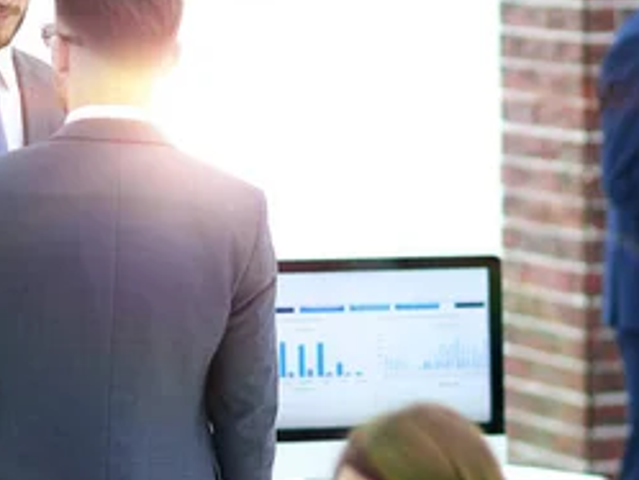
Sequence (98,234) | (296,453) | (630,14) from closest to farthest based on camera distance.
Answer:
(98,234), (296,453), (630,14)

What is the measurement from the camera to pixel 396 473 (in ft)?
13.0

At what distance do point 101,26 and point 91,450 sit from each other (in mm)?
494

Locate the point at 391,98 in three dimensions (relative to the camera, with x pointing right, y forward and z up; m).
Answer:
(0.17, 10.45, 0.34)

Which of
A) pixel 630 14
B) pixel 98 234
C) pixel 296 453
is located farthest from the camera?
pixel 630 14

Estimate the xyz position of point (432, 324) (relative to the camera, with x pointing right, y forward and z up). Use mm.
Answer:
(190, 7383, -142)

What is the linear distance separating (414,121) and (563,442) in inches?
33.3

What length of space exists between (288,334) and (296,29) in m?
3.13

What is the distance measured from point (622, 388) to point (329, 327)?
3.12m

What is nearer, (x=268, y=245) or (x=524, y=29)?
(x=268, y=245)

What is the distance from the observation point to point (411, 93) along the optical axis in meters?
10.5

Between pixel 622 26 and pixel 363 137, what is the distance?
28.5 inches

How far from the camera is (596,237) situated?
33.7ft

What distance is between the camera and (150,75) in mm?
5179

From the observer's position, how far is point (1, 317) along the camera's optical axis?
509cm

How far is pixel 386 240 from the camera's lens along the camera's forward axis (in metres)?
10.5

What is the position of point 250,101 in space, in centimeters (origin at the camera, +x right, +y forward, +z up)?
(-16, 1031, 32)

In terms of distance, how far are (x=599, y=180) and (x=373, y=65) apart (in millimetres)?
631

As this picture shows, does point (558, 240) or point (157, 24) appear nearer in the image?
point (157, 24)

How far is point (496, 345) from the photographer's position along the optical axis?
7389mm

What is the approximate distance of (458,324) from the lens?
24.3ft

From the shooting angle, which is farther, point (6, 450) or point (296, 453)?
point (296, 453)

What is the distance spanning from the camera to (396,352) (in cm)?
735
